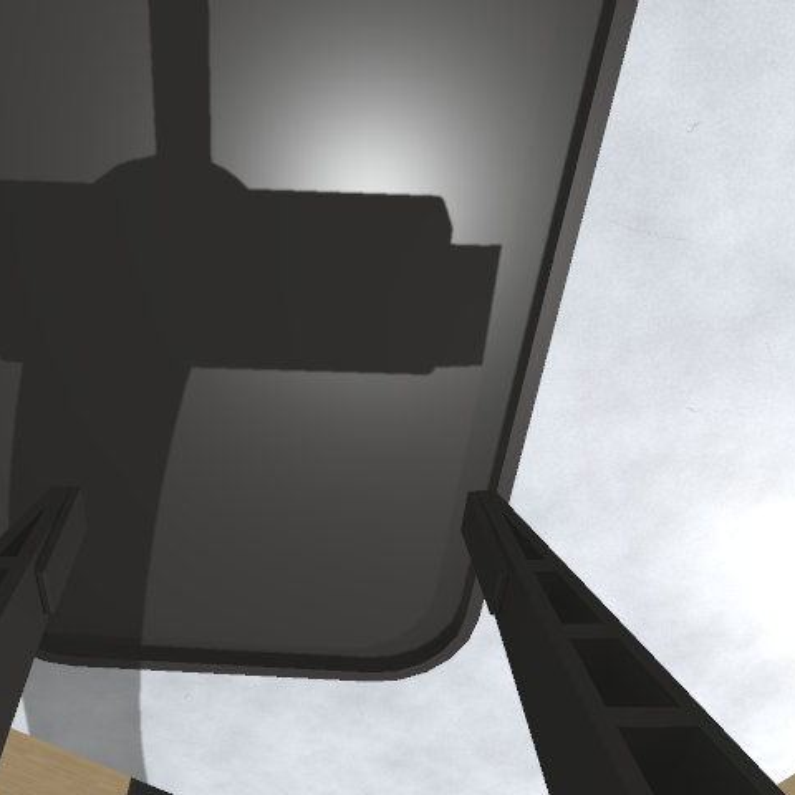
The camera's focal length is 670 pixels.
Estimate how far point (727,558) sits to the left or right of the gripper tips. Report lengths in inches. Right by 7.1 in.
Point (411,335) is the target. How far do I shift sideways and vertically to align in inches? Right by 1.8 in and up by 0.5 in.
Which side of the fingers is the tray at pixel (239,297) on, and how far over in inches? Left by 0.5 in.
